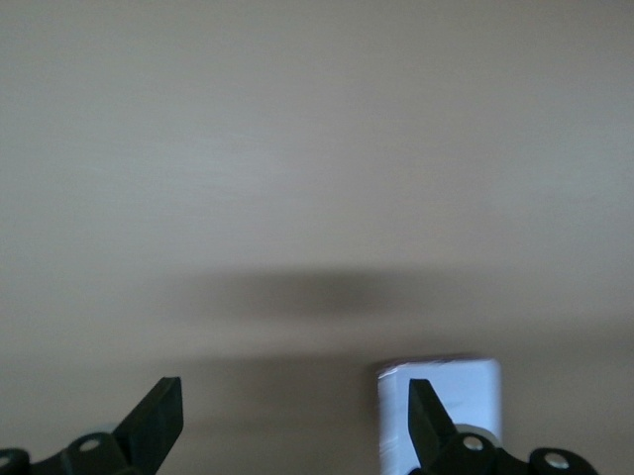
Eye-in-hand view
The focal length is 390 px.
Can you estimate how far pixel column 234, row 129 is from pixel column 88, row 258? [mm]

128 millimeters

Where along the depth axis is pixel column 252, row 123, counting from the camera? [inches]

10.0 inches

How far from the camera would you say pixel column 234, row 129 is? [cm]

25.4 centimeters

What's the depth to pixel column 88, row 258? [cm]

25.0 centimeters

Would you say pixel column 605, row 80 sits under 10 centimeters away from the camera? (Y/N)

N

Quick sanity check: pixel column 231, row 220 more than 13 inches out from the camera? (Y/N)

N

